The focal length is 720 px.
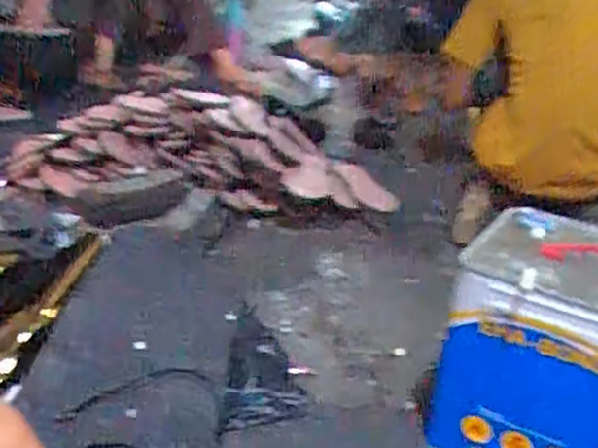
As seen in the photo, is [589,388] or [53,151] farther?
[53,151]

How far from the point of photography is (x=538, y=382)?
0.794m

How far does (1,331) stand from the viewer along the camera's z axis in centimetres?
97.3

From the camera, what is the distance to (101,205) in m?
1.452

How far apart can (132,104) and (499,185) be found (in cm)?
89.3

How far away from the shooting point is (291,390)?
99.5 centimetres

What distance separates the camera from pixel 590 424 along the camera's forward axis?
769 mm

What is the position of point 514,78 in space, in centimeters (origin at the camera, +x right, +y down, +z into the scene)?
(42.9, -28.9, 142.1)

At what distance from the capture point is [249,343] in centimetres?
104.2

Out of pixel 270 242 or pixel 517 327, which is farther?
pixel 270 242

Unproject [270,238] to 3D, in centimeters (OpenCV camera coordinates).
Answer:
(-6.2, 3.1, 158.2)

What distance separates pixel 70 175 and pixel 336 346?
766 mm

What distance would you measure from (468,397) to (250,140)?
0.854 meters

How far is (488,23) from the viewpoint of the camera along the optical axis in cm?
124.9

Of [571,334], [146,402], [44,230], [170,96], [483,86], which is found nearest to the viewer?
[571,334]

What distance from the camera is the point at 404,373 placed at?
1.020 meters

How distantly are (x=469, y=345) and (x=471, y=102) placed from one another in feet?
2.645

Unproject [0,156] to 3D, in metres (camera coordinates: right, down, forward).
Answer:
(-0.656, -0.148, 1.603)

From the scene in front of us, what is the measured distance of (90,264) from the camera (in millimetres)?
1130

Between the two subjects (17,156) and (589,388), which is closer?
(589,388)

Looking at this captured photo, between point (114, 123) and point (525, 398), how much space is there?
1060 mm

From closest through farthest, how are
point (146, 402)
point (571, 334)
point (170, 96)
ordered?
point (571, 334) → point (146, 402) → point (170, 96)

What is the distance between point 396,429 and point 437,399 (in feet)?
0.237
